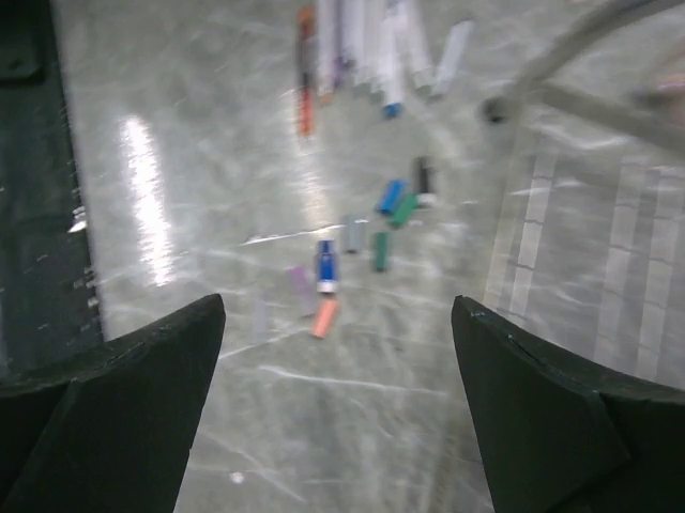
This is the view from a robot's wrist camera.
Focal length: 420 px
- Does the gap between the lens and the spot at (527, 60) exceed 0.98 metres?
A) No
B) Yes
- A
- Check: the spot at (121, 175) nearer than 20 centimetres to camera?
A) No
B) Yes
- A
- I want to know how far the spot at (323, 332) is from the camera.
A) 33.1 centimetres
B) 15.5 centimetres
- A
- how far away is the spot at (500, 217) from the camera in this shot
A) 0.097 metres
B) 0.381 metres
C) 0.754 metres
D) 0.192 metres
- B
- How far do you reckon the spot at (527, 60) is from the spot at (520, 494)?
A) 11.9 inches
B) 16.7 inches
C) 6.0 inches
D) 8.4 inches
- B
